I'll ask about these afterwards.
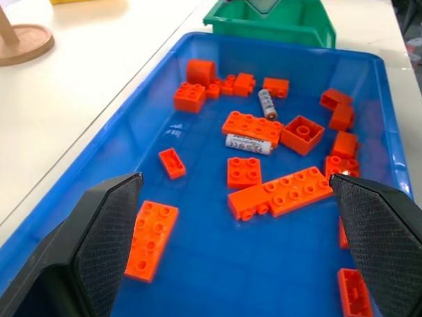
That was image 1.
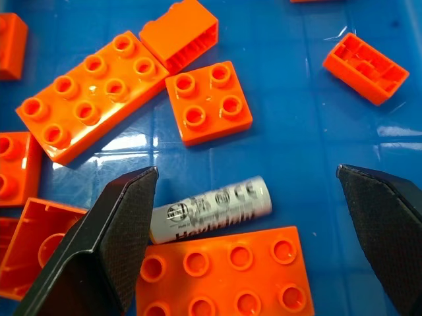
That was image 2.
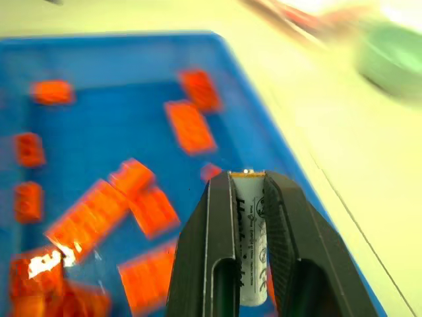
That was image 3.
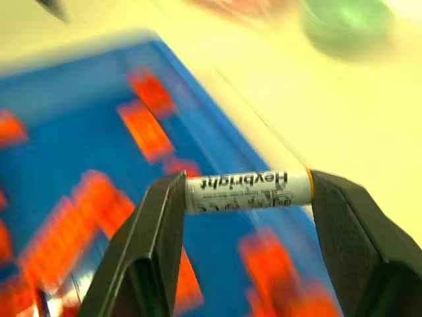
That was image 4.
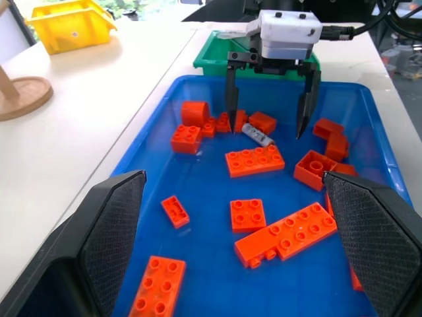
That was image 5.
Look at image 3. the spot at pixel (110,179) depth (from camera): 22.4cm
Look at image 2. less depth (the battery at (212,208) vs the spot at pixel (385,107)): The battery at (212,208)
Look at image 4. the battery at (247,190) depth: 9.5cm
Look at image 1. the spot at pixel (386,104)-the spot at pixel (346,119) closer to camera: The spot at pixel (386,104)
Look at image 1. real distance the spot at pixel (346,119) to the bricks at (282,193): 12.4cm
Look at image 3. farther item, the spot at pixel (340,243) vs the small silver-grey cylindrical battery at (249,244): The small silver-grey cylindrical battery at (249,244)
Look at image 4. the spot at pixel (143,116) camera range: 28.3cm
